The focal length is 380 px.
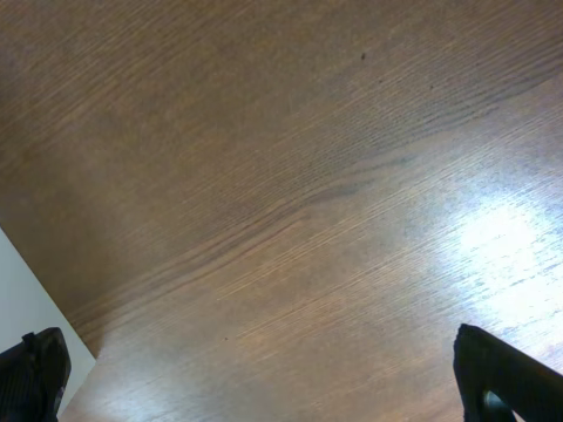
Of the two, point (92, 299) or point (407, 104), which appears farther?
point (92, 299)

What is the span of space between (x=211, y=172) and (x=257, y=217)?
5.5 cm

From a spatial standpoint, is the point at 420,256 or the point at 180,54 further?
the point at 420,256

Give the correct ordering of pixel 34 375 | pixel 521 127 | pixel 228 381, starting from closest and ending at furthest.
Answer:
pixel 34 375 < pixel 521 127 < pixel 228 381

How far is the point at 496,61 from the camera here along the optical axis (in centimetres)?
30.7

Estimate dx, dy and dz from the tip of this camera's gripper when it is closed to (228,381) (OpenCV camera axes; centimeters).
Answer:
(-4.6, 13.7, 28.3)

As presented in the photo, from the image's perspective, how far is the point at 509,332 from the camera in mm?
372

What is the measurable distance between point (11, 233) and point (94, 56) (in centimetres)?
17.9

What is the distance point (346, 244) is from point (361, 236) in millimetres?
15

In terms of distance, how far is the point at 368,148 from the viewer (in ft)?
1.053

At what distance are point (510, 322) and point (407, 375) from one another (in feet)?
0.351

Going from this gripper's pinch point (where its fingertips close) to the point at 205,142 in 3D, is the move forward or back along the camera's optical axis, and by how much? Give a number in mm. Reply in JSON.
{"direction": "forward", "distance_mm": 220}

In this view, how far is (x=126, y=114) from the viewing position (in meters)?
0.306

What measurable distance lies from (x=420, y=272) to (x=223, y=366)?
0.208 meters

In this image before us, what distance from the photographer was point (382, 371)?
38.0 cm

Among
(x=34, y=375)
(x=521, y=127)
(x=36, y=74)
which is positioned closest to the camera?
(x=34, y=375)

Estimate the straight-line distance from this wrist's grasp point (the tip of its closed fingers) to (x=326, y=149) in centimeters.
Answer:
24.5

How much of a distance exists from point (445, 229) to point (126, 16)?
31.7 centimetres

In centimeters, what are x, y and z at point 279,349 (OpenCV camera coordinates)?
(-0.2, 13.5, 37.0)

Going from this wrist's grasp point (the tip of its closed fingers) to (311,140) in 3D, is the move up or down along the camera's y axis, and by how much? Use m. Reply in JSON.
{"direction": "up", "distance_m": 0.093}

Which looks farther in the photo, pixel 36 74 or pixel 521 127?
pixel 521 127

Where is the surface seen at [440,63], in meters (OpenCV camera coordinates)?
(0.123, -0.115, 0.306)

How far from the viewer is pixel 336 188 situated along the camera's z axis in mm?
329

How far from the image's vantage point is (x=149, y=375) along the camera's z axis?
0.374 meters

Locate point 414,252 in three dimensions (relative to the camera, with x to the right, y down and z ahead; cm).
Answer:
(11.7, 3.7, 34.7)

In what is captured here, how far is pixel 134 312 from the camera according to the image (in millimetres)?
354

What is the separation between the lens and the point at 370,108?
1.025ft
